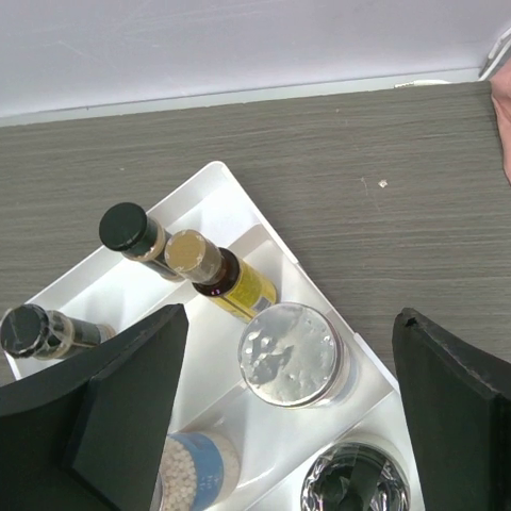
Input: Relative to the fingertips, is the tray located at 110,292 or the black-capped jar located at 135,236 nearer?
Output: The black-capped jar.
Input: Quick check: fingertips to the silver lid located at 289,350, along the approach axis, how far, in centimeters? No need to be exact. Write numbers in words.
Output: Four centimetres.
